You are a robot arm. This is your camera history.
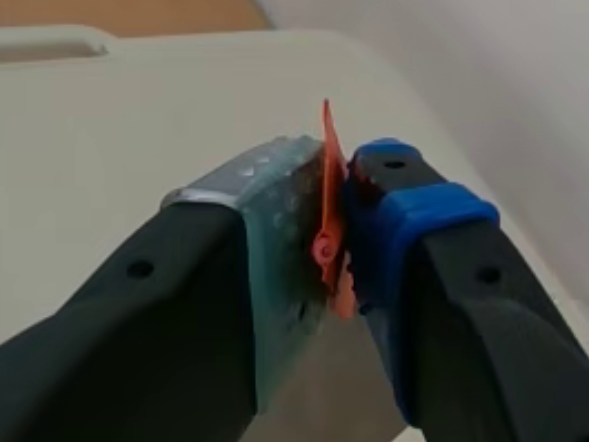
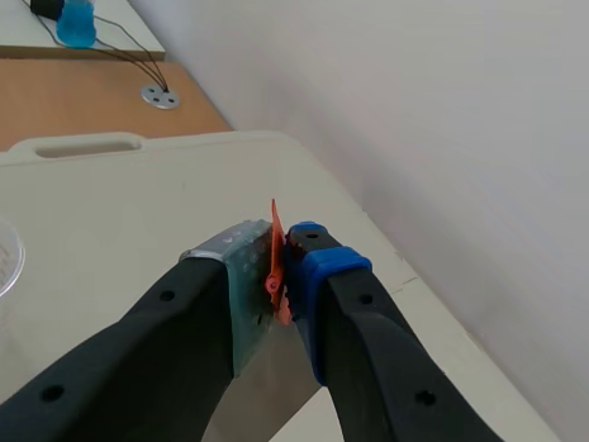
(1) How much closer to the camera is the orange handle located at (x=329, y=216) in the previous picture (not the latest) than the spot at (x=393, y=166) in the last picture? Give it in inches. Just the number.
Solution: 23.8
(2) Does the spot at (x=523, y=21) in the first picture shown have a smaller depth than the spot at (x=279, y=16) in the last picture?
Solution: yes
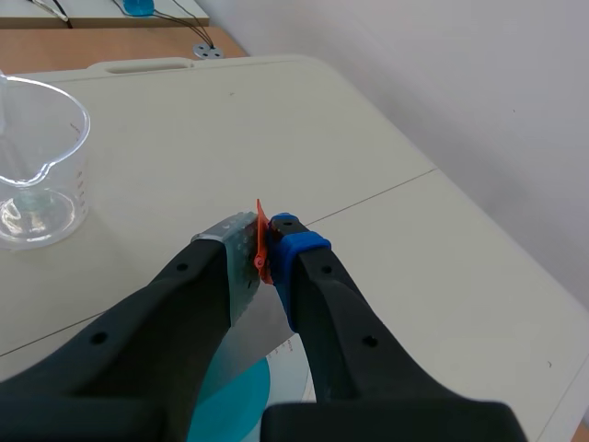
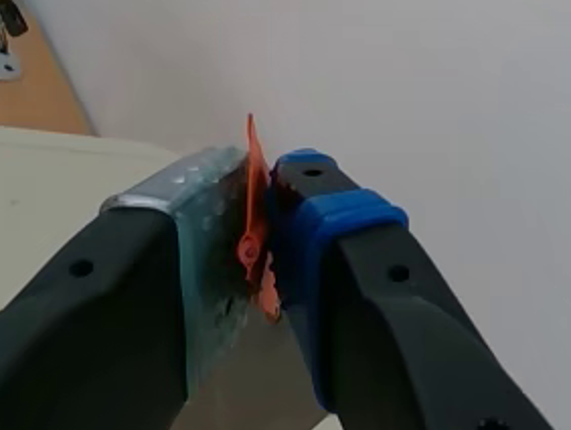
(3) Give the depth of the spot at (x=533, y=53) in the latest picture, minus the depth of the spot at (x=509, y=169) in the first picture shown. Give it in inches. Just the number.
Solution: -4.9
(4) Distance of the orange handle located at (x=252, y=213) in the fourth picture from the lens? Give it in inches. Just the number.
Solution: 5.1
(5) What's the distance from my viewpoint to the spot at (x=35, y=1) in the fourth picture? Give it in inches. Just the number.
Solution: 44.1
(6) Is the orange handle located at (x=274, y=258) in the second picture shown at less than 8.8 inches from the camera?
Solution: yes
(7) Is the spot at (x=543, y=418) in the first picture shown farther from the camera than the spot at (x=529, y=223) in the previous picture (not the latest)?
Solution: no
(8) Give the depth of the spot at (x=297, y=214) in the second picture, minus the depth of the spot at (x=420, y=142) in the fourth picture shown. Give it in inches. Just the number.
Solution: -6.6
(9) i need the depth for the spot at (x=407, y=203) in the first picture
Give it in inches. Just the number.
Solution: 4.2
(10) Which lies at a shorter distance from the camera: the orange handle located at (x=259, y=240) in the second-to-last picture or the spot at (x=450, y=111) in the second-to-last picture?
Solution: orange handle located at (x=259, y=240) in the second-to-last picture
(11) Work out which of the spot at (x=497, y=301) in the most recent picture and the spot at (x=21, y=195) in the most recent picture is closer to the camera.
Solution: spot at (x=21, y=195) in the most recent picture
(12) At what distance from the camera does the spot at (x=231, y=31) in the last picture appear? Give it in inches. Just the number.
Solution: 34.5
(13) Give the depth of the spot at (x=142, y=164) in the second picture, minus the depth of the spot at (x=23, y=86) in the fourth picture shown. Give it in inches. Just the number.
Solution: -18.5
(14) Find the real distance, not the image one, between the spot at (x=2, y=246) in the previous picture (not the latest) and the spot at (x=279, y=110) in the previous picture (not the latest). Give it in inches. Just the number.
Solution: 12.1
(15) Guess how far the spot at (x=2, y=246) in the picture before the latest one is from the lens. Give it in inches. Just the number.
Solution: 9.6
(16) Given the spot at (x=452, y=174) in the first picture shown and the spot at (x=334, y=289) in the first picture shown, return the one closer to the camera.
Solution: spot at (x=334, y=289) in the first picture shown
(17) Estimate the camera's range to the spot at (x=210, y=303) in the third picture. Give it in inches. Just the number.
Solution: 3.7
